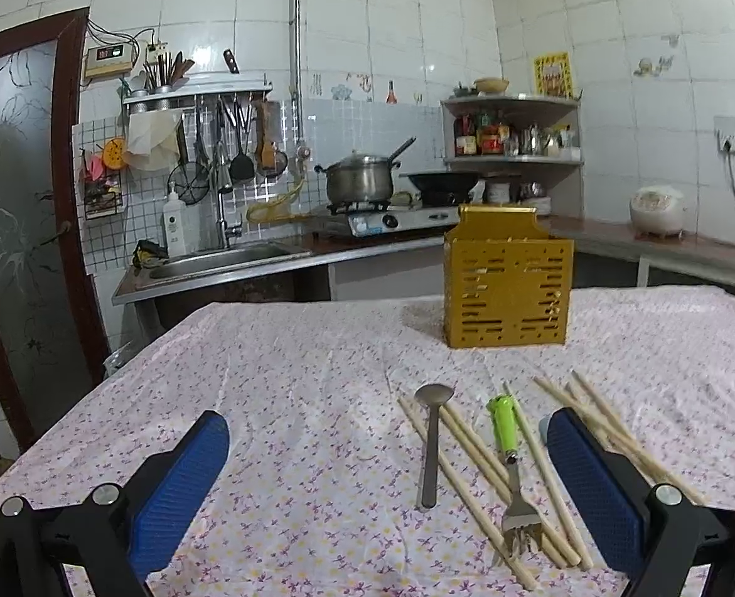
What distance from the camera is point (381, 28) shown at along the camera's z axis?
1.605m

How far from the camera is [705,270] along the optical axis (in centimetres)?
88.2

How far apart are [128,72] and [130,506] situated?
5.415ft

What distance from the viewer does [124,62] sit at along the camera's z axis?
1.067 m

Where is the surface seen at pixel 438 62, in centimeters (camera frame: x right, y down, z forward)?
(37.1, -128.8, 180.8)

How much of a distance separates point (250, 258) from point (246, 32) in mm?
1018

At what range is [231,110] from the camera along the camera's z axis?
4.327 feet

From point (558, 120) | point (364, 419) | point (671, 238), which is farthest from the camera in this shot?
point (558, 120)

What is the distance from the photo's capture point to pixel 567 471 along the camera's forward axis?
3.47 inches

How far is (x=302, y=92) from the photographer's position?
4.906ft

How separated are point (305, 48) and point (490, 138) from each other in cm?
101.1

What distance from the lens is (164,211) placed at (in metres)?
1.297

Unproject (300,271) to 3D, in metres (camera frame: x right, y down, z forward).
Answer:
(-0.209, -0.085, 1.210)

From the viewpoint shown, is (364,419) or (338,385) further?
(338,385)

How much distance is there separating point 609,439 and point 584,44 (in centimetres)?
214.9

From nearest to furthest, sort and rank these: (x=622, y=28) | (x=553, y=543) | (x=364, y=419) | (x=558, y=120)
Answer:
(x=553, y=543), (x=364, y=419), (x=622, y=28), (x=558, y=120)

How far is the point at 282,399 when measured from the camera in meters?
0.359

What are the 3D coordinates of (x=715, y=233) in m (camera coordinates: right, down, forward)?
(1.545, -0.303, 1.186)

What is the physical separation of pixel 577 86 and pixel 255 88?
161.8 cm

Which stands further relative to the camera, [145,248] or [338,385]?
[145,248]

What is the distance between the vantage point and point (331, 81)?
155.3 centimetres

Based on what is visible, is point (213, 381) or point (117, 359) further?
point (117, 359)

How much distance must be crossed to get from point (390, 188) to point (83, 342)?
1372mm
